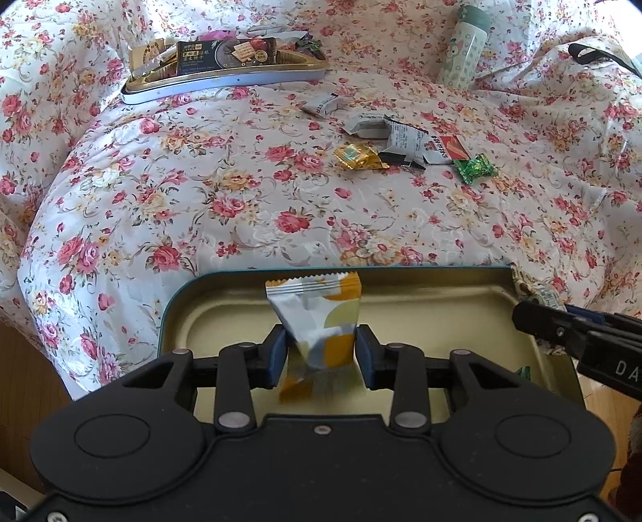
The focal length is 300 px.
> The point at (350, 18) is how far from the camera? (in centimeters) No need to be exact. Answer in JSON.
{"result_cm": 41}
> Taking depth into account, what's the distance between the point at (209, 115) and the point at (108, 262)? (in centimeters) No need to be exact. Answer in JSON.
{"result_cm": 21}
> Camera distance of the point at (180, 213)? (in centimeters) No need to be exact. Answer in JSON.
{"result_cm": 22}
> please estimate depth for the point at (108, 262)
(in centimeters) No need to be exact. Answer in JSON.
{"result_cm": 19}
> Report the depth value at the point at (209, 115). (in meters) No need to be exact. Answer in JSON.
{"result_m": 0.30}
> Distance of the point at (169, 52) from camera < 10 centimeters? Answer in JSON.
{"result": false}
